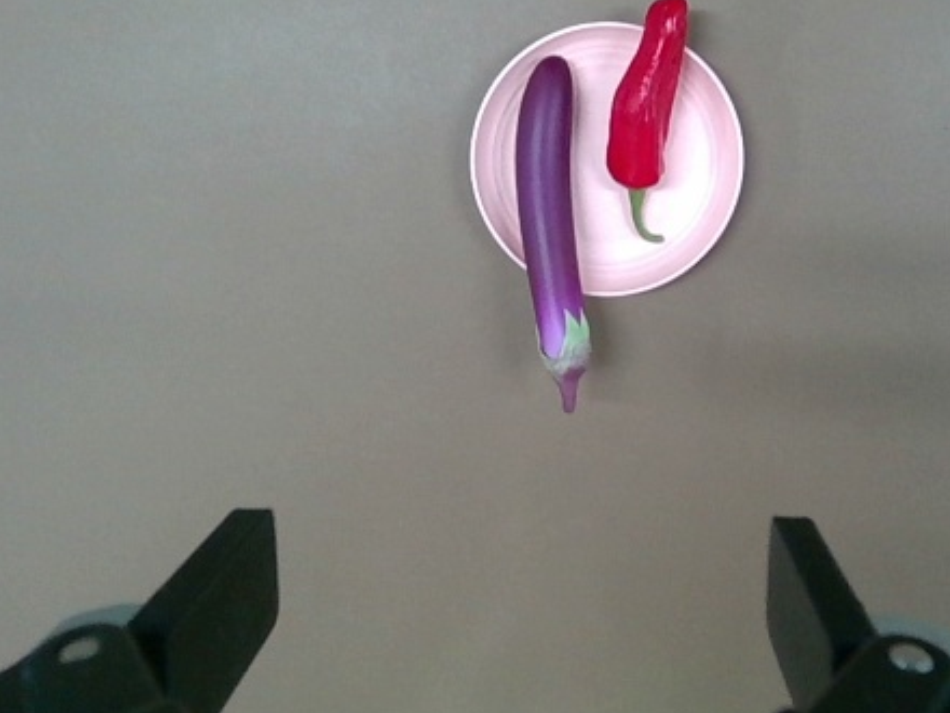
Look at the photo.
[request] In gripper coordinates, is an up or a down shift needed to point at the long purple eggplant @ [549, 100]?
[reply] up
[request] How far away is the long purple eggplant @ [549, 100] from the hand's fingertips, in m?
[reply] 0.448
